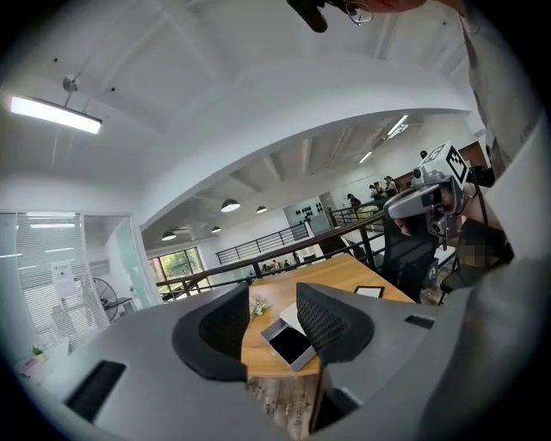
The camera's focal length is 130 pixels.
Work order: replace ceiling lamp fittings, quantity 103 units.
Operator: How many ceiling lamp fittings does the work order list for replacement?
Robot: The work order lists 103 units.
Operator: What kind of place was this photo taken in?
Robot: An indoor office or workshop space
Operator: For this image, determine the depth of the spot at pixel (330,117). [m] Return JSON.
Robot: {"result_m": 1.16}
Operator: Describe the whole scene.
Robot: A wide fisheye view looks past dark gripper fingers toward a wooden table in a bright room with white walls and ceiling. A dark railing runs behind the table, with hanging lamps and people farther back. On the left are glass partitions with blinds and a fan, and on the right someone is near a handheld device with a black and white marker.
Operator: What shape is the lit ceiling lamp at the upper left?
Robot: It is a long, narrow rectangular bar.
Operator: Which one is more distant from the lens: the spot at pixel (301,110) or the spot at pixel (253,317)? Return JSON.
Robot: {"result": "spot at pixel (301,110)"}
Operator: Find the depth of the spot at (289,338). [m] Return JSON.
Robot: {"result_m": 0.42}
